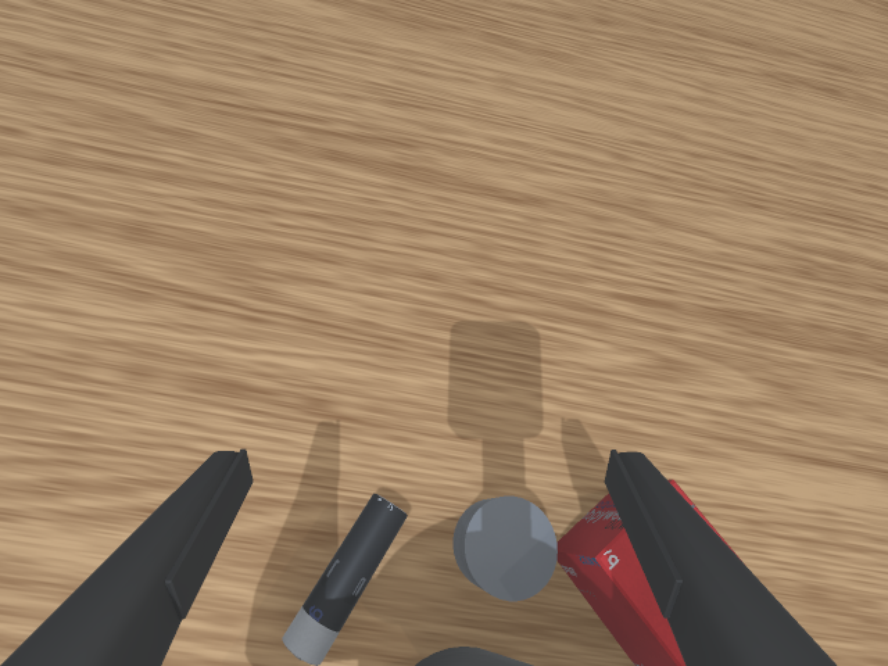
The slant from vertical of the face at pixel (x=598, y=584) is 0 deg.
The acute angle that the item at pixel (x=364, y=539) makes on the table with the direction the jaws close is 59 deg.
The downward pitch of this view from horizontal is 67 deg.
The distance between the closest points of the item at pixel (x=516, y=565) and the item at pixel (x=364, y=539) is 0.018 m.
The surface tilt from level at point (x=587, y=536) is 90 deg.
